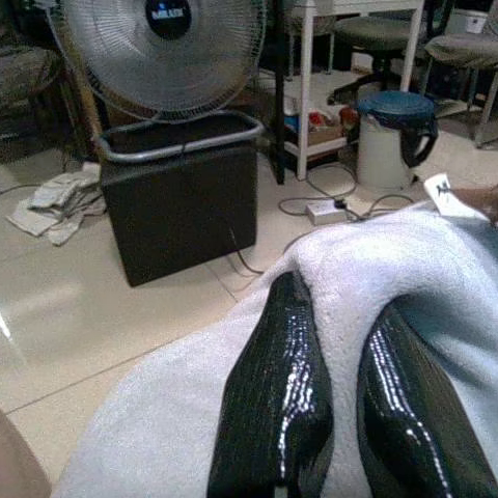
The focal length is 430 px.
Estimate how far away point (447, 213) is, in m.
0.146
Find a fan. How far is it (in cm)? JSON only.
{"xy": [167, 61], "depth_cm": 91.7}
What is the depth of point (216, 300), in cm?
103.0
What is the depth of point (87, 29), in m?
0.846
